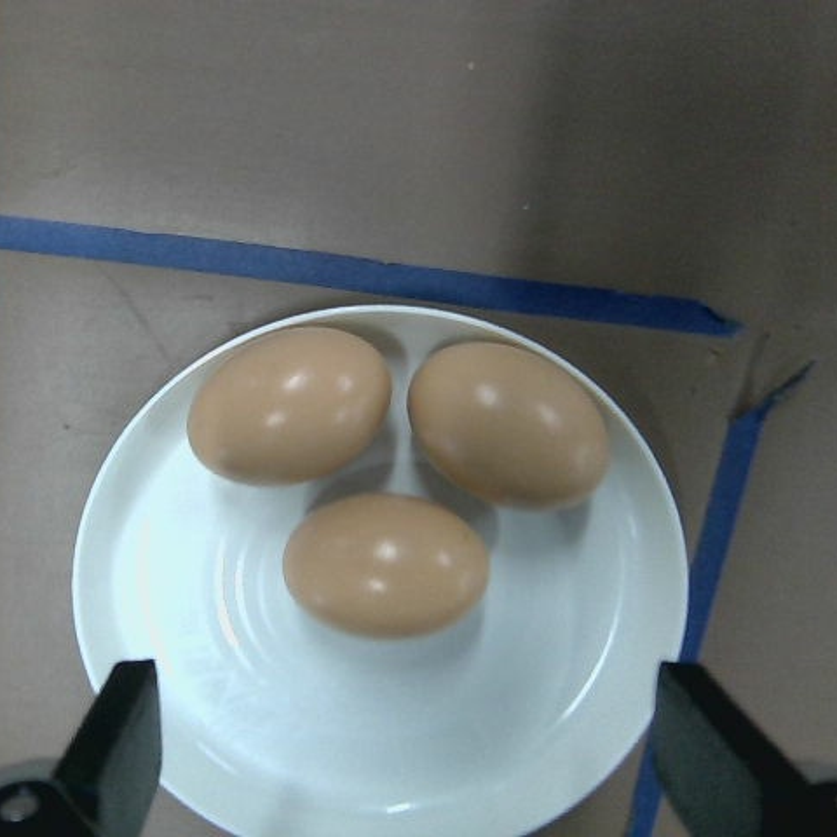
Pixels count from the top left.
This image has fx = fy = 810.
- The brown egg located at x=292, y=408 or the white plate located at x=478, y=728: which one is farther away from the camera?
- It's the white plate.
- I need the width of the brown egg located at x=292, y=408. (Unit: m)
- Something like 0.056 metres.
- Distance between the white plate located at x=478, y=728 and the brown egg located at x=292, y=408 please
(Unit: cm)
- My estimate is 13.0 centimetres.
